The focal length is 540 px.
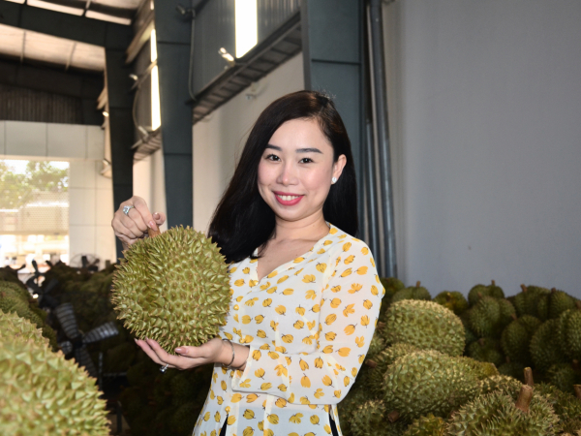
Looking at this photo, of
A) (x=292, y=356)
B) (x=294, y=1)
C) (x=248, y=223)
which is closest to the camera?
(x=292, y=356)

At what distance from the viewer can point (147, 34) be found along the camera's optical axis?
528 inches

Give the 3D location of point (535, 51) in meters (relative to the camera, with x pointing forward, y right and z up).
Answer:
(4.03, 1.83, 1.24)

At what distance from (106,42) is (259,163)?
49.6 ft

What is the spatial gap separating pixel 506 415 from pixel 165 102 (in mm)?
10566

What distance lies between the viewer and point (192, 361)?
4.20 ft

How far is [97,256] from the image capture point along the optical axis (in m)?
18.1

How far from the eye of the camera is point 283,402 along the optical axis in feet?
5.00

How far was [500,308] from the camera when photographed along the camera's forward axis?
110 inches

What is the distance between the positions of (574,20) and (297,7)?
3.53 metres

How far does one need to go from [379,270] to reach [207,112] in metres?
7.75

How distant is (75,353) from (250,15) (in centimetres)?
549

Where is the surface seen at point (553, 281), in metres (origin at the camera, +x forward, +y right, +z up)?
(3.86, 1.89, -0.45)

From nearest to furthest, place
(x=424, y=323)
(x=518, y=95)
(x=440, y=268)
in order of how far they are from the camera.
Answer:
(x=424, y=323) → (x=518, y=95) → (x=440, y=268)

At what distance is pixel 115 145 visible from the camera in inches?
633

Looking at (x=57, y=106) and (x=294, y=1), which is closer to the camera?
(x=294, y=1)

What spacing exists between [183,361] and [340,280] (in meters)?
0.47

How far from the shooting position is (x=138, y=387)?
444 cm

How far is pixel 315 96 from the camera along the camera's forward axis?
5.42ft

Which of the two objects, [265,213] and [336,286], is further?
[265,213]

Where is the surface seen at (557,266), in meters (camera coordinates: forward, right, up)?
(3.85, 1.91, -0.35)

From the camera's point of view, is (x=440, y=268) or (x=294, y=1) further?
(x=294, y=1)

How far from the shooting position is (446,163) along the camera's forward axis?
16.4 feet
